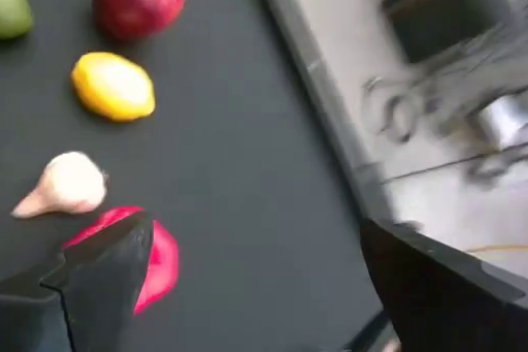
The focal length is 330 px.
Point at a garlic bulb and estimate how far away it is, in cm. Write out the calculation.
Position in the image: (70, 188)
Edges: (55, 157), (60, 211)
Apparent size = sqrt((60 - 55)^2 + (211 - 157)^2) = 54 px
Actual size ≈ 4.1 cm
Distance from the camera = focal length * actual size / apparent size = 330 * 4.1 / 54 = 25.1 cm
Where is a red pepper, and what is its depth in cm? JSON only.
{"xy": [160, 281], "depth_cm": 23.0}
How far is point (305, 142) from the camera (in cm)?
43.2
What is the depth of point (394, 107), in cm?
208.4
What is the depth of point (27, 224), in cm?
26.0
